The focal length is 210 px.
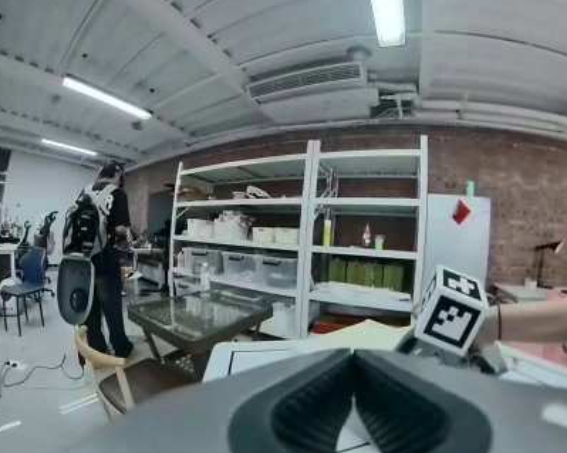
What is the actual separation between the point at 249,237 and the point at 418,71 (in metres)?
2.678

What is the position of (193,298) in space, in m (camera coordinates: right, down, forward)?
(-0.611, 0.466, 1.409)

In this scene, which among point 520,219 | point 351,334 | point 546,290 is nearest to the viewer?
point 351,334

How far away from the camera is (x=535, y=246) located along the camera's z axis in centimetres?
128.1

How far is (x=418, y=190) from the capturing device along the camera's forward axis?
71.87 inches

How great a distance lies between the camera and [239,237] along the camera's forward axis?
2.528m

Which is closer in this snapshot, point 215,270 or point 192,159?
point 215,270

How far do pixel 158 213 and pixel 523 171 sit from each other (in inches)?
214.81

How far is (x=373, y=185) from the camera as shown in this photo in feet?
7.445

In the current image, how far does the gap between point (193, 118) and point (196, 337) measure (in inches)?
143.25

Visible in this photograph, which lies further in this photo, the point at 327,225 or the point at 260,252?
the point at 260,252

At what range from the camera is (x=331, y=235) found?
2434mm

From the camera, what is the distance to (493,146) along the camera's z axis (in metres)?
1.607

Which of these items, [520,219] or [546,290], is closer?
[546,290]

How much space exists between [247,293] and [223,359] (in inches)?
75.68

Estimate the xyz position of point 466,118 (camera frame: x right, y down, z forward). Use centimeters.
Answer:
(181.8, -121.7, 159.7)

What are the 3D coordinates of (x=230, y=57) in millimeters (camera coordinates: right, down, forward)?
(-665, -1813, 2102)

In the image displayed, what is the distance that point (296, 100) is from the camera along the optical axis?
226.7cm

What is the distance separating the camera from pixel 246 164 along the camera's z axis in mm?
2435

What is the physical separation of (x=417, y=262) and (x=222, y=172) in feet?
8.267

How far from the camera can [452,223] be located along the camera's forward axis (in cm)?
134.5

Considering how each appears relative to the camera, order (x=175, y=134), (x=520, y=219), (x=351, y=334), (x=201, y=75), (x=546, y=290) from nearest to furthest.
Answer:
(x=351, y=334) < (x=546, y=290) < (x=520, y=219) < (x=201, y=75) < (x=175, y=134)

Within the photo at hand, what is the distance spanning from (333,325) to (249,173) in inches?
81.91
